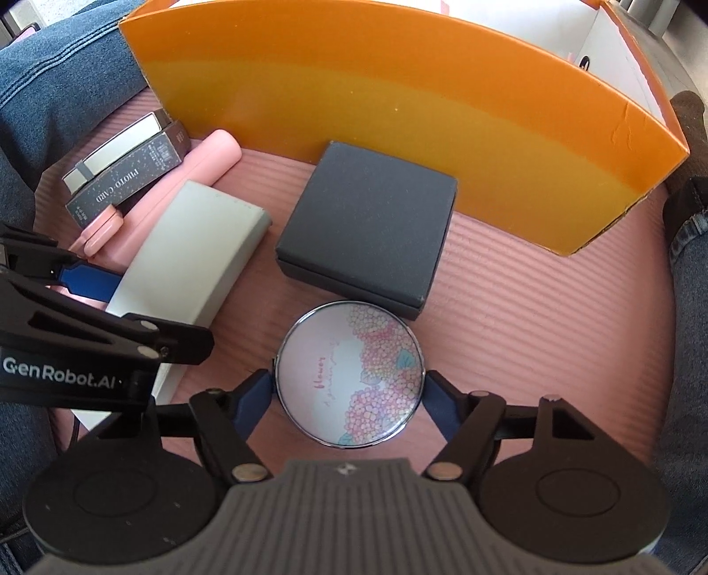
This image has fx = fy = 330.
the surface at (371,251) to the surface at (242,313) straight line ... 3.1in.
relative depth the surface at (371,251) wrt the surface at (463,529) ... 4.2in.
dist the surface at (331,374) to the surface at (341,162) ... 4.1in.
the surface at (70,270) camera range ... 4.8in.
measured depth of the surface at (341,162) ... 6.3in.
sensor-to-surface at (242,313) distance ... 6.8in.
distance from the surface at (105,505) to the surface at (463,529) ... 2.4in.
